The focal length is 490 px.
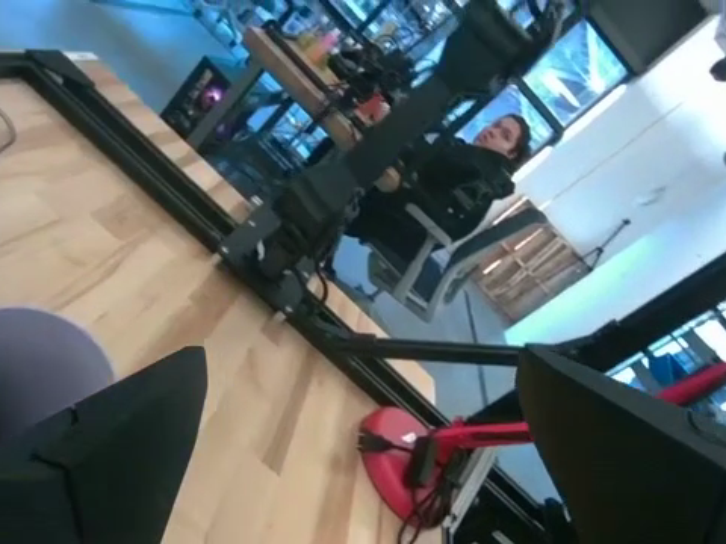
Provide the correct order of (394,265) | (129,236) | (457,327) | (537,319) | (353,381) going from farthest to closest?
(537,319) > (457,327) > (394,265) > (353,381) > (129,236)

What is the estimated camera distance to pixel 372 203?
2008mm

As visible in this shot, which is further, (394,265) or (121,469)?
(394,265)

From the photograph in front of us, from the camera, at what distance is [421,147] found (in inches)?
74.59

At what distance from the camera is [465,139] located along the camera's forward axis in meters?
1.95

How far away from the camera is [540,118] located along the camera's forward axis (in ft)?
14.20

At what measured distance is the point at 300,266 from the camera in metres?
0.68

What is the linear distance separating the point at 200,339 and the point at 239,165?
1.99m

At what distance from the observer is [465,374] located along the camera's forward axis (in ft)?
11.35

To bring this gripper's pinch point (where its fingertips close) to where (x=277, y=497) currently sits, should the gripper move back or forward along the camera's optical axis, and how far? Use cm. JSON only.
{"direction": "forward", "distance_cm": 32.2}

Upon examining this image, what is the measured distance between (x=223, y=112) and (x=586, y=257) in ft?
12.21

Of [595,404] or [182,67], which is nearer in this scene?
[595,404]

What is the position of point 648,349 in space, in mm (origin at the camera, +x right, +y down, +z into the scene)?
(333, 91, 595)

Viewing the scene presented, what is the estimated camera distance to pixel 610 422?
3.20 inches

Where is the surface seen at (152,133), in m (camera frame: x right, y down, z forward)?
(-0.302, -0.197, 0.679)

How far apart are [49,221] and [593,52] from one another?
4608 mm

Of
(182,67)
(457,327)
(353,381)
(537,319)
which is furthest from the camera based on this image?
(537,319)

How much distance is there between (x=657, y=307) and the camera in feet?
1.92

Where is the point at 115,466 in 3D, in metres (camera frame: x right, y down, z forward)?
(-0.034, 0.027, 0.065)

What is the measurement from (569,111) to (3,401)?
4661 millimetres

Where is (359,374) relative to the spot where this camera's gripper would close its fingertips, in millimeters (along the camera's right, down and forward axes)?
(-9, 117, 548)

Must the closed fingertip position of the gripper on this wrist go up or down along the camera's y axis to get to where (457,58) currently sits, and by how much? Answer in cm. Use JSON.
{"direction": "up", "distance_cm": 24.4}

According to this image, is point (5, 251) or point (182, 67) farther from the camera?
point (182, 67)

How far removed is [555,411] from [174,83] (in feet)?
10.35

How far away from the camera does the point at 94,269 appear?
0.44m

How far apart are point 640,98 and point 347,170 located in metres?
4.37

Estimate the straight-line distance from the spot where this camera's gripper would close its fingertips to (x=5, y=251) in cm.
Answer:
40.4
